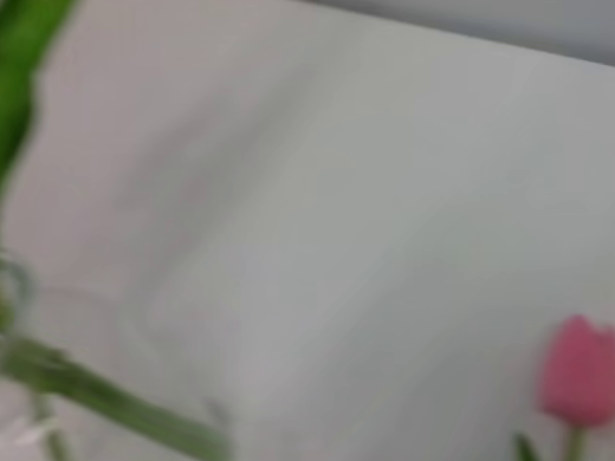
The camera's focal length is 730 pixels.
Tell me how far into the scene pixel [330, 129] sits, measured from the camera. 423 millimeters.
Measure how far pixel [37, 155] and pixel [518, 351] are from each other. 316 millimeters.
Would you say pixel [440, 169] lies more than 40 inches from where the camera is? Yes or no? No.
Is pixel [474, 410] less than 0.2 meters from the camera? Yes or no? No.
